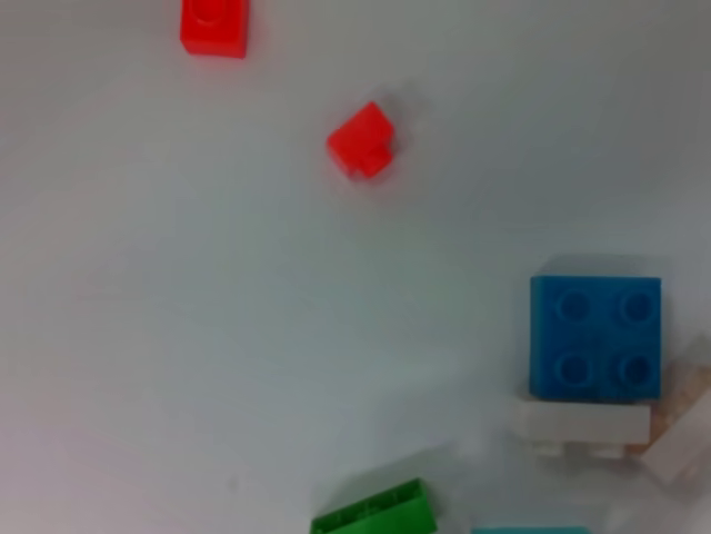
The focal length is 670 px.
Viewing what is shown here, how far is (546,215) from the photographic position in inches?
7.18

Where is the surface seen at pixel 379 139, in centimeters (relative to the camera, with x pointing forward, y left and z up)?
(17.0, -0.4, 3.3)

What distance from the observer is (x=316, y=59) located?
18.4 centimetres

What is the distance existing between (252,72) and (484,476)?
12.4cm

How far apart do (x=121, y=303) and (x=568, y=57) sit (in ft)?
0.450

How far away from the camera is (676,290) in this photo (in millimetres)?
181

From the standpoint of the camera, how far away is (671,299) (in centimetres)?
18.1

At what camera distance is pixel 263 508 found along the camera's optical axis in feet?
0.577

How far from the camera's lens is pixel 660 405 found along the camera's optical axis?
174 mm

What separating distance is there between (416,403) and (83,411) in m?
0.087

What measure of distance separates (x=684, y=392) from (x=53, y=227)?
0.554ft

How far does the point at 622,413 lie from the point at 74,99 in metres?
0.163

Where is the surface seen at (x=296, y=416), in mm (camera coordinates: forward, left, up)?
(178, 17, -38)

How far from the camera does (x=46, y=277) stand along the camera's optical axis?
0.589 feet

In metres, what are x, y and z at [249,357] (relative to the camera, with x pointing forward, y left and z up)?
(0.179, 0.030, -0.023)

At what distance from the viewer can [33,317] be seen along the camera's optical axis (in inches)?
7.04

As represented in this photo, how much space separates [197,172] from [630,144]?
0.384 feet

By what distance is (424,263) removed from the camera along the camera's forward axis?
0.181 metres
